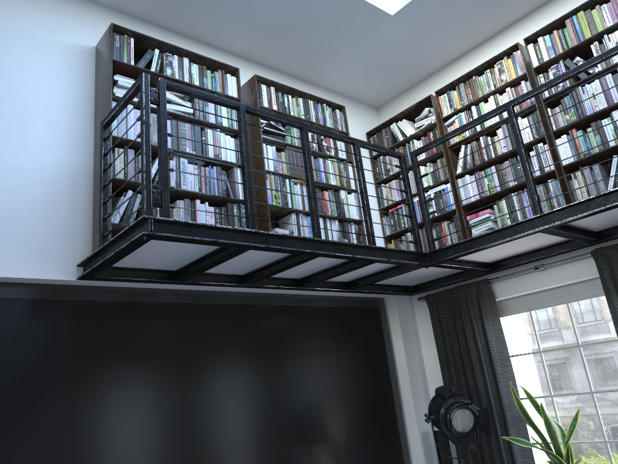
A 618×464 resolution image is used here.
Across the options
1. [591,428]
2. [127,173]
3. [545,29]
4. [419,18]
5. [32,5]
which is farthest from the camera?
[419,18]

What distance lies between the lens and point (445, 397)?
389cm

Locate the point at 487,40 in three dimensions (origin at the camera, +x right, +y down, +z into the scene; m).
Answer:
(1.66, -1.58, 4.97)

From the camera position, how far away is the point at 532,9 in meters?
4.63

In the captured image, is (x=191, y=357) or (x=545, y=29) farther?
(x=545, y=29)

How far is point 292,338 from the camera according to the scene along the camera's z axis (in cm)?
427

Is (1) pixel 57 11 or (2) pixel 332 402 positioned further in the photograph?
(2) pixel 332 402

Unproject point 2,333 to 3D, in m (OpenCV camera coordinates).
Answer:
(-1.71, 0.69, 2.98)

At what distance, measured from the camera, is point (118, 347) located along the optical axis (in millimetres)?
3363

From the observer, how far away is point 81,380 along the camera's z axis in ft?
10.4

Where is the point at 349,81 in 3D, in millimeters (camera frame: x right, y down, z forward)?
(409, -1289, 5363)

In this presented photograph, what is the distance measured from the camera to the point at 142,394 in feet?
11.0

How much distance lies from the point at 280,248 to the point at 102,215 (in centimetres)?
104

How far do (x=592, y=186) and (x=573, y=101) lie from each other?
675 millimetres

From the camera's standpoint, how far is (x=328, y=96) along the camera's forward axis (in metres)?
5.42

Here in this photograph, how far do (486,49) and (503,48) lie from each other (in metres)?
0.17

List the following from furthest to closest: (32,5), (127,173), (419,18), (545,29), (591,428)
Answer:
(419,18) > (545,29) > (591,428) > (32,5) > (127,173)

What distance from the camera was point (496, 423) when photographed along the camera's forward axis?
4.32 m

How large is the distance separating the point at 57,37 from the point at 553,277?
4070 mm

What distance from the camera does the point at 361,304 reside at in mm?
4906

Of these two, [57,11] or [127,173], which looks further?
[57,11]

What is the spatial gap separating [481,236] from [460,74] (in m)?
2.11

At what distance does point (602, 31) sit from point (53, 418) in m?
4.43
